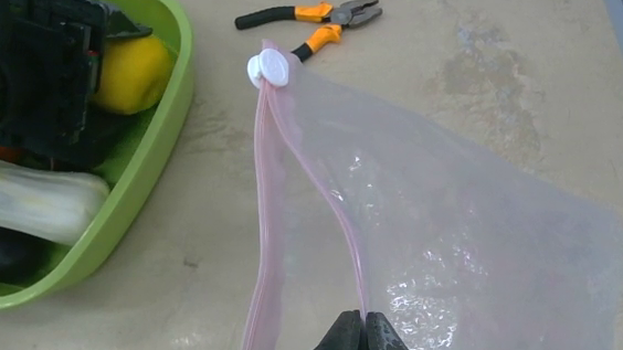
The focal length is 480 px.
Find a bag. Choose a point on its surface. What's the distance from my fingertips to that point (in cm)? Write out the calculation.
Where the fingertips would meet: pixel (363, 321), depth ≈ 14.6 cm
Bag: pixel (415, 233), depth ≈ 42.0 cm
Forward = object depth − fingertip depth = 42.0 − 14.6 = 27.4 cm
Right of the fingertips ≈ 4.2 cm
Down from the fingertips ≈ -1.0 cm
Straight-line distance = √(forward² + right² + down²) = √(27.4² + 4.2² + (-1.0)²) = 27.7 cm
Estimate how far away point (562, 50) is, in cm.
47.4
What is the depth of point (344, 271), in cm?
41.0
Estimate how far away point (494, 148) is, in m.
0.443
